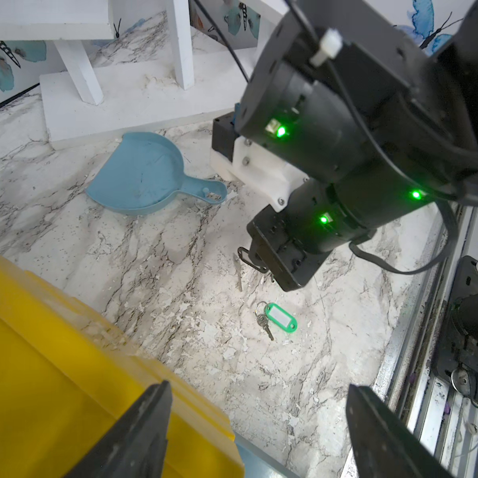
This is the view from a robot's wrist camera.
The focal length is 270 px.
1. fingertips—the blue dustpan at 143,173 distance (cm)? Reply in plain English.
Close to 40.1 centimetres.
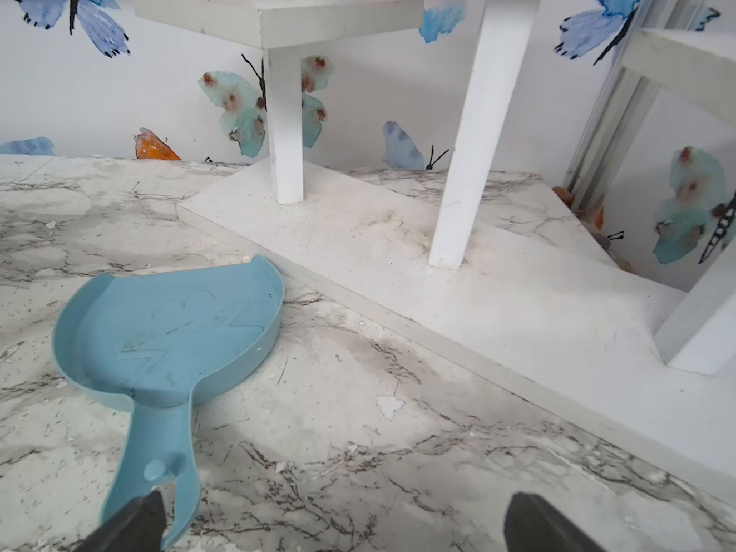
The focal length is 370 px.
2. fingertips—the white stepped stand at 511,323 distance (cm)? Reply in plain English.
Close to 20.7 centimetres.
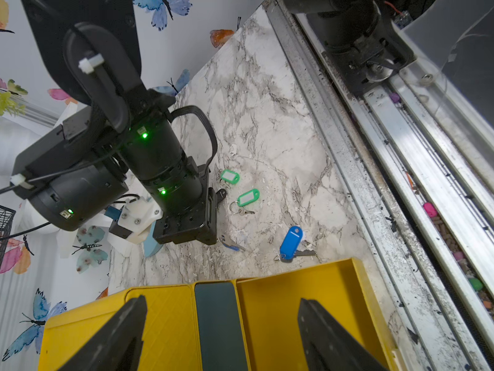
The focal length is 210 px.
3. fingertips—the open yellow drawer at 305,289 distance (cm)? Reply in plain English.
Close to 23.3 centimetres.
